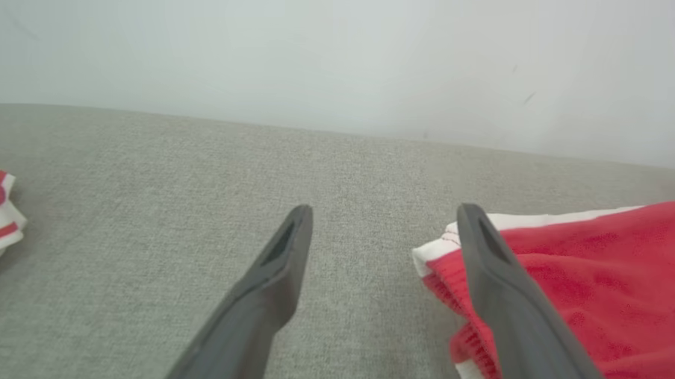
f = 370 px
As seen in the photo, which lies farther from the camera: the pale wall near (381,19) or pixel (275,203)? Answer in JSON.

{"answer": "pale wall near (381,19)"}

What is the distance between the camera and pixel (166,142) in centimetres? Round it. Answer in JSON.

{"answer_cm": 27}

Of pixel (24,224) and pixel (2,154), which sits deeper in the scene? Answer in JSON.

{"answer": "pixel (2,154)"}

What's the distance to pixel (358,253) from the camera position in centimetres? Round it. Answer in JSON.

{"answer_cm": 19}

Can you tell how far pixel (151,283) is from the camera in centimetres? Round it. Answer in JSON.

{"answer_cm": 17}

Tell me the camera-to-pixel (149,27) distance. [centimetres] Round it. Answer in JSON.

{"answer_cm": 42}

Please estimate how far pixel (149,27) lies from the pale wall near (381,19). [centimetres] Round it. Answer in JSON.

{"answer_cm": 25}

